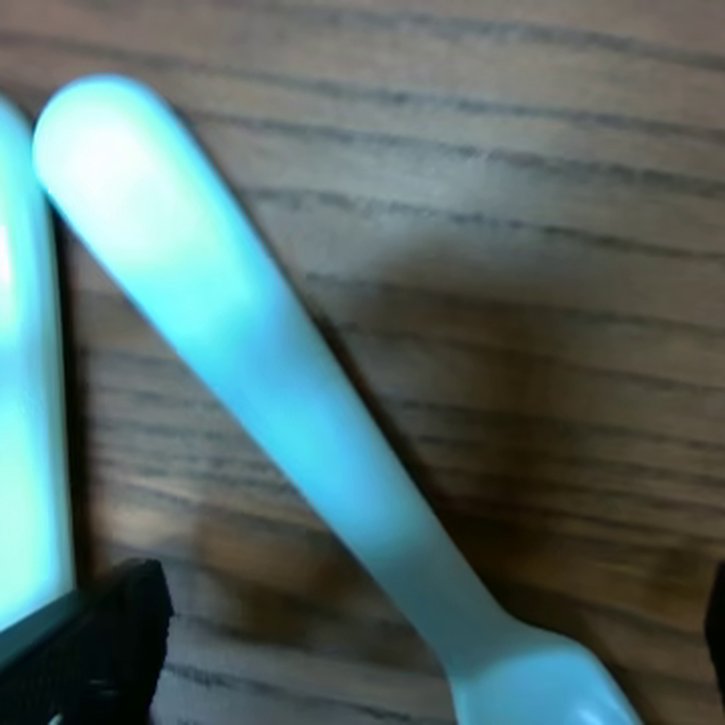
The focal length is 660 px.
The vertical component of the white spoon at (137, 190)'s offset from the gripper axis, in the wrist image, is 5.4 cm up.
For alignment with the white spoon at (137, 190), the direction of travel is left.
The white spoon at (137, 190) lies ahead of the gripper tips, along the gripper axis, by 2.4 cm.
